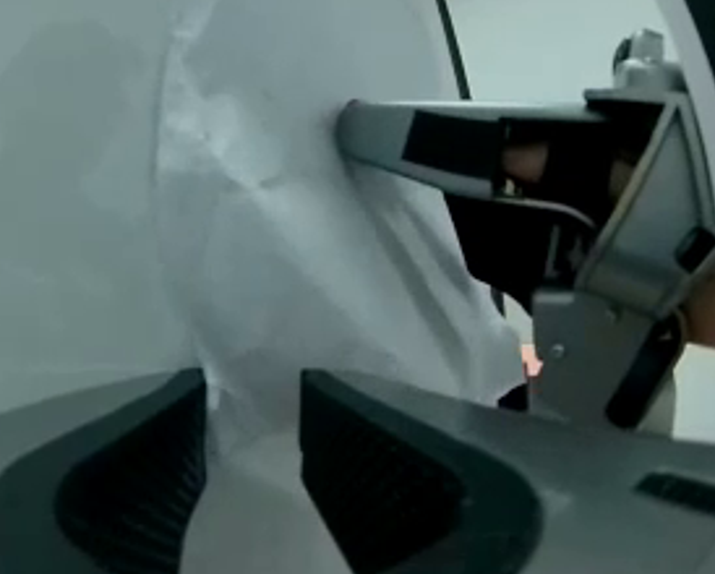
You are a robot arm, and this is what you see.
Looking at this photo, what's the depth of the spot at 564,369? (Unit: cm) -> 14
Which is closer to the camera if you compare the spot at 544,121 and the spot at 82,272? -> spot at 82,272
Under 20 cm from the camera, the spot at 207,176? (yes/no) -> Yes.
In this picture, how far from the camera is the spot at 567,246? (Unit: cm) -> 17
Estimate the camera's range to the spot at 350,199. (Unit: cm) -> 17
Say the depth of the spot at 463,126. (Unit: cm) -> 13
